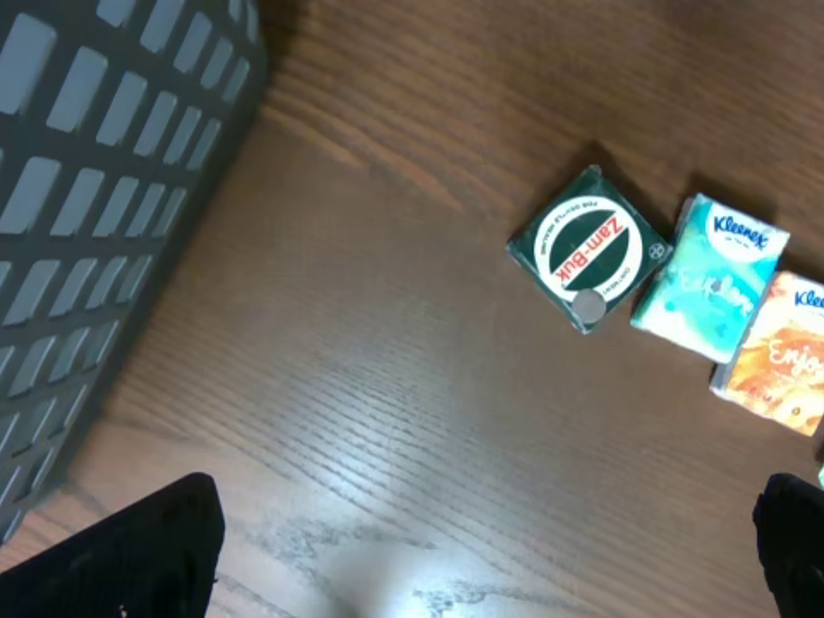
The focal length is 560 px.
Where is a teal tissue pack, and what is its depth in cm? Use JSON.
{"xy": [697, 308], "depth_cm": 28.0}
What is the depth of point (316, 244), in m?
0.312
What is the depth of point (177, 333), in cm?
31.6
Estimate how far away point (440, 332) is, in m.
0.314
